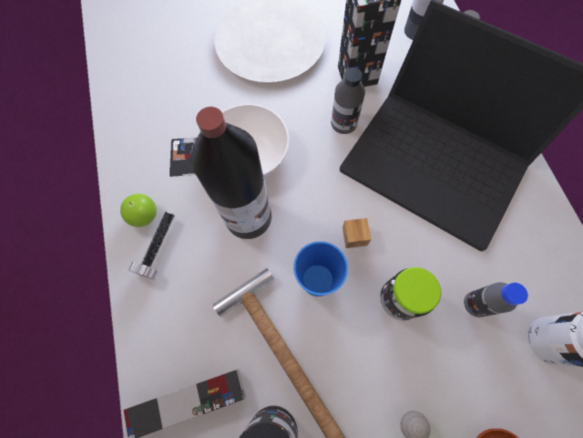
From the hammer located at 279,348, how far is the spot at 415,159? (Unit: inches) Roughly is fine.
approx. 17 inches
Of the card located at 181,157 and the spot at 286,349, which sits deeper in the scene?
the card located at 181,157
Quick one: depth of the cup located at 321,268? (Unit: inches) Roughly is fine.
approx. 26 inches
From this vantage point, how far off is the spot at 353,116? (Unit: inches) Roughly is fine.
approx. 27 inches
Which of these is closer to the viewer: the spot at 411,179 or the hammer located at 279,348?
the hammer located at 279,348
Which is at less depth: the spot at 403,429 or the spot at 285,247?
the spot at 403,429
